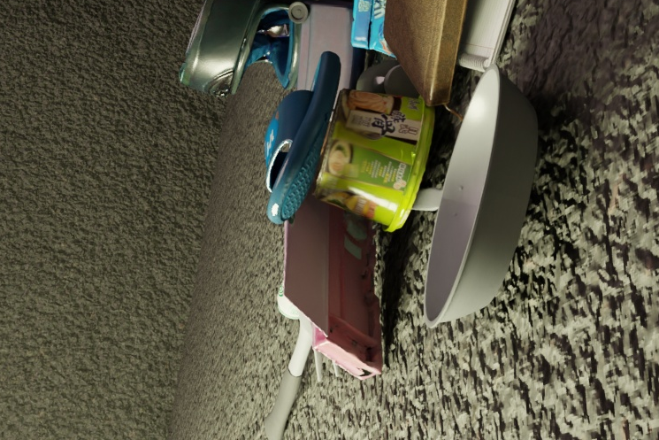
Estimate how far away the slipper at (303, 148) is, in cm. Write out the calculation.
Edge pixels: (324, 52), (282, 223)
True size across the line of sight ≈ 17.5 cm
Size in the image = √((324 − 282)² + (223 − 52)²) = 176 px
Focal length ≈ 810 px
Depth = focal length × true size / size in the image = 810 × 17.5 / 176 = 80.5 cm
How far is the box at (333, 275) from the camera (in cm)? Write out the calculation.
Edge pixels: (324, 202), (337, 366)
True size across the line of sight ≈ 17.6 cm
Size in the image = √((337 − 324)² + (366 − 202)²) = 165 px
Depth = focal length × true size / size in the image = 810 × 17.6 / 165 = 86.4 cm
